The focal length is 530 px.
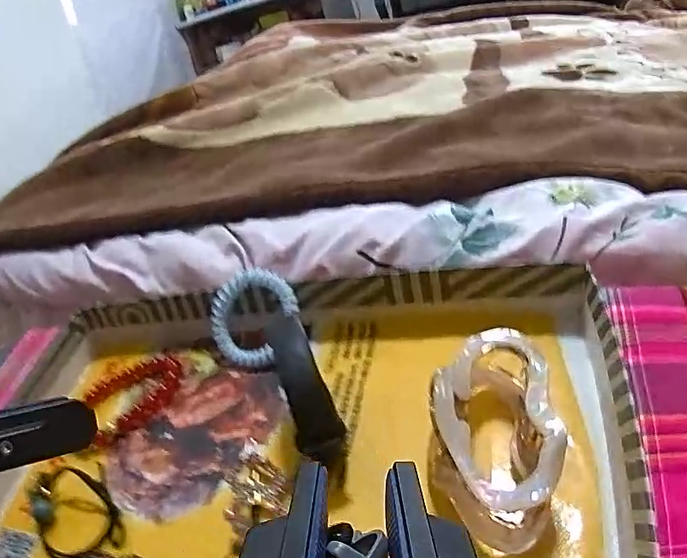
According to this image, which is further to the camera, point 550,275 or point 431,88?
point 431,88

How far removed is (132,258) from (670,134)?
2.247 feet

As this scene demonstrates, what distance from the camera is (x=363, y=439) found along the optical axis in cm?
22.5

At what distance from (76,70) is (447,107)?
154.1 cm

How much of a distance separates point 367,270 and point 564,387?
273 mm

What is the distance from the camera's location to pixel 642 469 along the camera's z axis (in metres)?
0.14

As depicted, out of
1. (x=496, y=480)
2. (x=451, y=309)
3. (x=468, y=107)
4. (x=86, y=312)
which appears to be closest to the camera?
(x=496, y=480)

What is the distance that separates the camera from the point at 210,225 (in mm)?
579

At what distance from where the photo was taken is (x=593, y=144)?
0.56 meters

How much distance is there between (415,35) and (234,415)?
4.193 ft

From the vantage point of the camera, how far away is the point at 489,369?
0.22 m

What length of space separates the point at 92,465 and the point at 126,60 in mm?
2082

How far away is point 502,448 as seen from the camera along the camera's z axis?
0.670 feet

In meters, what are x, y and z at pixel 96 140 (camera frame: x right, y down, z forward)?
(-0.454, -0.268, 0.877)

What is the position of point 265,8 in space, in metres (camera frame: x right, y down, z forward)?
(-0.370, -1.310, 2.278)

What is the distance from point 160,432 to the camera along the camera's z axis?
25.9 cm

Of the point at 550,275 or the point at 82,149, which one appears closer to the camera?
the point at 550,275

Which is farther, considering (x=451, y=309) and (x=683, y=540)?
(x=451, y=309)

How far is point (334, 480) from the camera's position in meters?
0.21

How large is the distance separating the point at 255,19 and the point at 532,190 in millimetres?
2264

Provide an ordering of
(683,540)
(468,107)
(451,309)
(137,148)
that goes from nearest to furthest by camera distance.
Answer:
(683,540), (451,309), (468,107), (137,148)

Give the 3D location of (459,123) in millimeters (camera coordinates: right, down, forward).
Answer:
(150, -207, 659)

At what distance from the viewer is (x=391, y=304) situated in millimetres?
281
